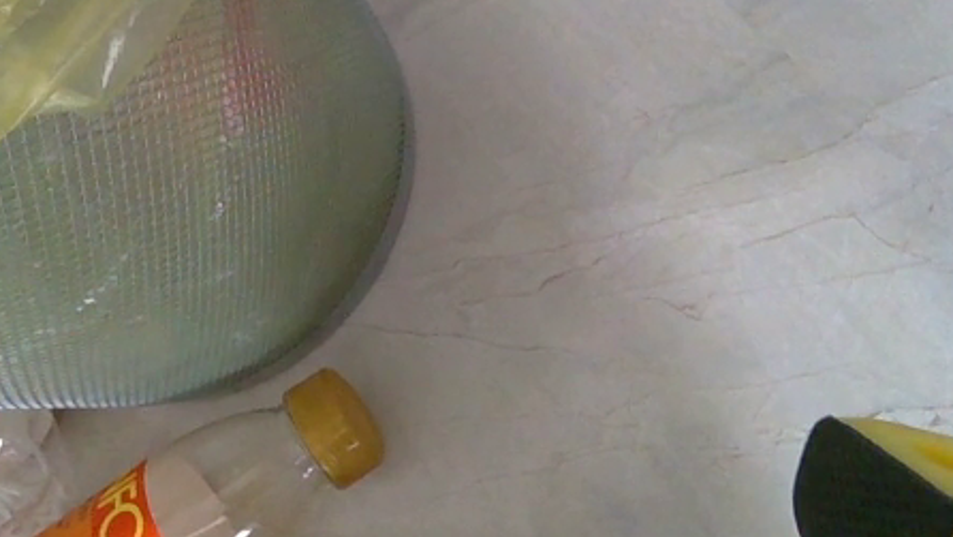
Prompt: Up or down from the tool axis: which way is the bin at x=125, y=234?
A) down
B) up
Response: A) down

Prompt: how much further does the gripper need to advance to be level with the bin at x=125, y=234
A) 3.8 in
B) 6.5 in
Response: A) 3.8 in

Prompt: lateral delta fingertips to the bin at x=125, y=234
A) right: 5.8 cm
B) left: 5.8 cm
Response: B) left: 5.8 cm

